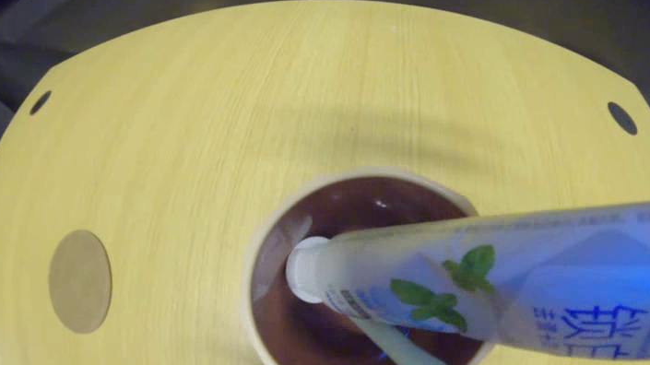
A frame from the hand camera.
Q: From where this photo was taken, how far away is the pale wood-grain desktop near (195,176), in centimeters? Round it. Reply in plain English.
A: The photo places the pale wood-grain desktop near (195,176) at a depth of 19 centimeters.
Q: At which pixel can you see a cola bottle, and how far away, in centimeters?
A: This image doesn't seem to have a cola bottle in it.
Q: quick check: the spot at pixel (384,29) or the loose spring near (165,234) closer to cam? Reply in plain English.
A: I don't see any loose spring in this image.
